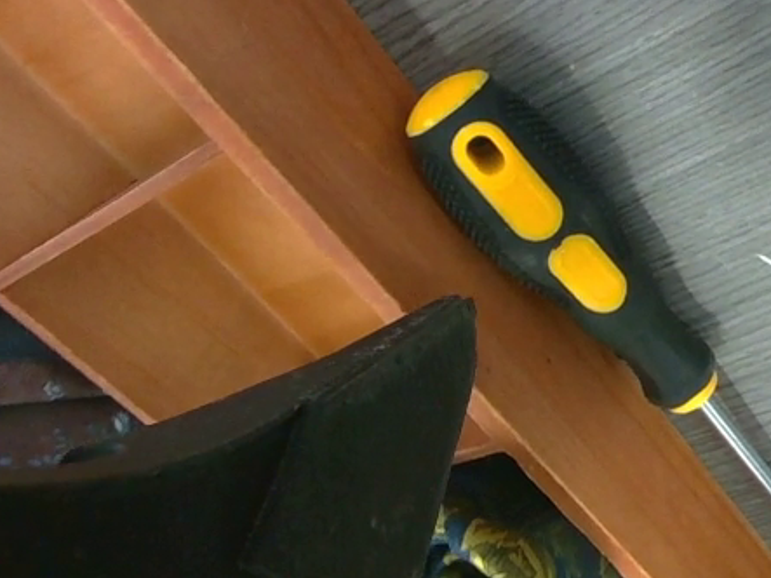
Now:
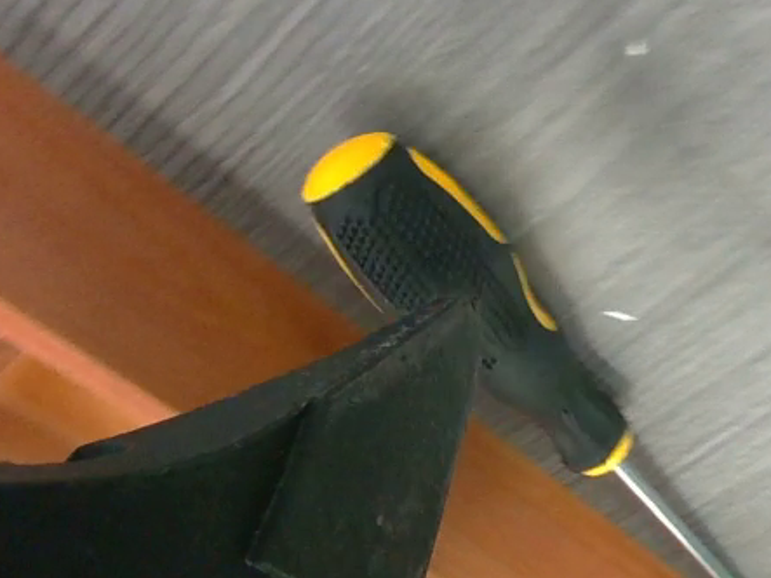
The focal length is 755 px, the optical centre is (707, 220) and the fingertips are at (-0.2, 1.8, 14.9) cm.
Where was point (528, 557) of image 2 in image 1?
[626, 467]
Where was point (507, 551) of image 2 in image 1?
[610, 457]
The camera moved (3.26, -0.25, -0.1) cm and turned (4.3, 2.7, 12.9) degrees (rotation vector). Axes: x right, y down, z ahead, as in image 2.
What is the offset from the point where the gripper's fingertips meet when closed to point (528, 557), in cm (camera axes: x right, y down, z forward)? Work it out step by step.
Match in image 1: (626, 467)
Lens distortion: small
Without the rotation = (626, 467) rotated by (-4.3, -2.7, -12.9) degrees = (653, 549)
Shift in x = 653 − 528 = 125 px
Pixels from centre = 653 − 707 = -54 px
Depth = (focal length × move right − pixels from centre × move ahead) / shift = (755 × 3.26 − (-54) × (-0.1)) / 125 = (2461.3 − 5.4) / 125 = 2455.9 / 125 = 19.6 cm
Right of the camera = (x − centre x) × depth / focal length = (528 − 707) × 19.6 / 755 = -4.6 cm
Down from the camera = (y − centre y) × depth / focal length = (557 − 220) × 19.6 / 755 = 8.7 cm
From the fingertips = (right, down, depth) − fingertips = (-4.6, 8.7, 19.6) − (-0.2, 1.8, 14.9) = (-4.4, 6.9, 4.7) cm
Would closing now pinch that exact spot? no
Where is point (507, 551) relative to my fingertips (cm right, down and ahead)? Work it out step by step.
Match in image 1: (610, 457)
Lens distortion: small
Without the rotation = (610, 457) rotated by (-4.3, -2.7, -12.9) degrees = (635, 542)
Shift in x = 635 − 507 = 128 px
Pixels from centre = 635 − 707 = -72 px
Depth = (focal length × move right − pixels from centre × move ahead) / shift = (755 × 3.26 − (-72) × (-0.1)) / 128 = (2461.3 − 7.2) / 128 = 2454.1 / 128 = 19.2 cm
Right of the camera = (x − centre x) × depth / focal length = (507 − 707) × 19.2 / 755 = -5.1 cm
Down from the camera = (y − centre y) × depth / focal length = (551 − 220) × 19.2 / 755 = 8.4 cm
From the fingertips = (right, down, depth) − fingertips = (-5.1, 8.4, 19.2) − (-0.2, 1.8, 14.9) = (-4.9, 6.6, 4.3) cm
Would closing now pinch that exact spot? no
